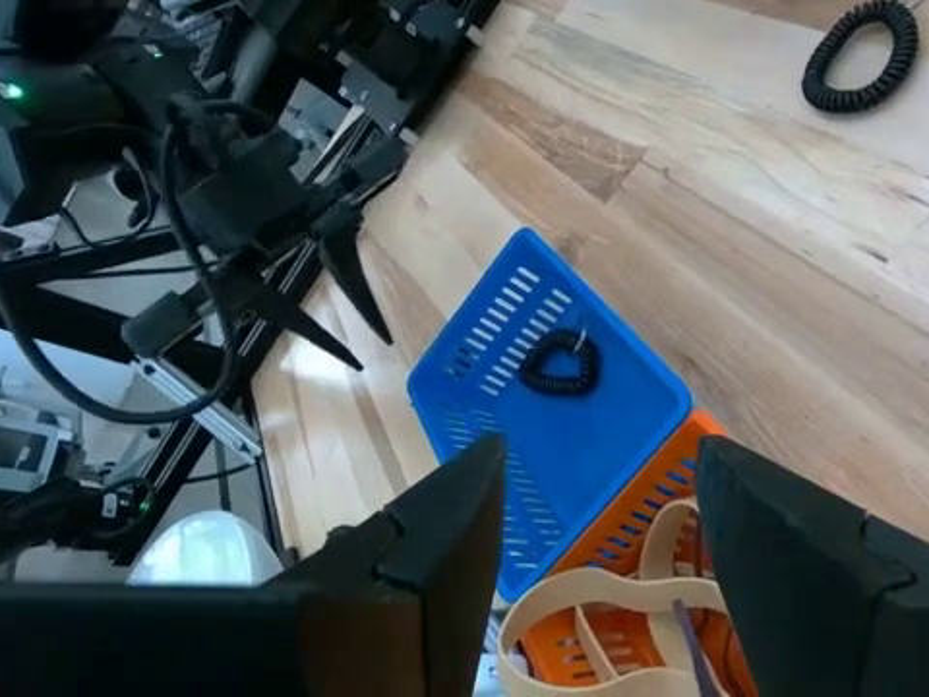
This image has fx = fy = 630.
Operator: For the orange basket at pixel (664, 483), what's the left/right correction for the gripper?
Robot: Probably 1.4 in right.
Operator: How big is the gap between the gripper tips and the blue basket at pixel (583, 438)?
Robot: It measures 8.7 in.
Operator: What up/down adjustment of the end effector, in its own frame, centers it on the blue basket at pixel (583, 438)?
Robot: Shift 4.0 in down.
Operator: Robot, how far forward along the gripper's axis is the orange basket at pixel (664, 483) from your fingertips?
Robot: Approximately 4.3 in.
